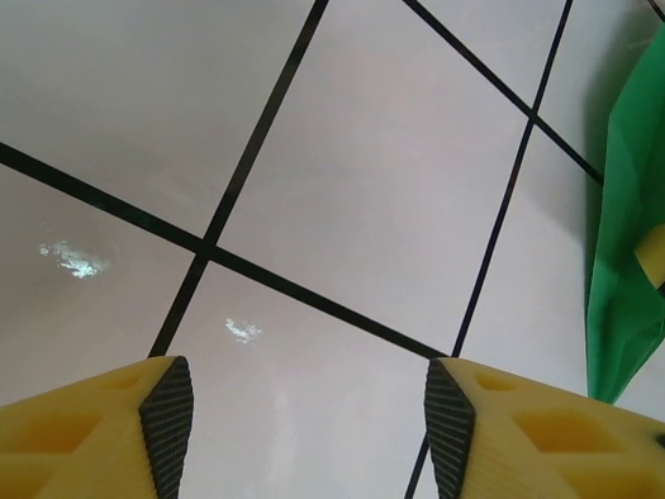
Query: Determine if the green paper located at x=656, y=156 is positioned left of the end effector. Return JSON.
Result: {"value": false}
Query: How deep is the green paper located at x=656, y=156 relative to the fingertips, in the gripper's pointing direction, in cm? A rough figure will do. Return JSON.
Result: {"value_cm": 14}
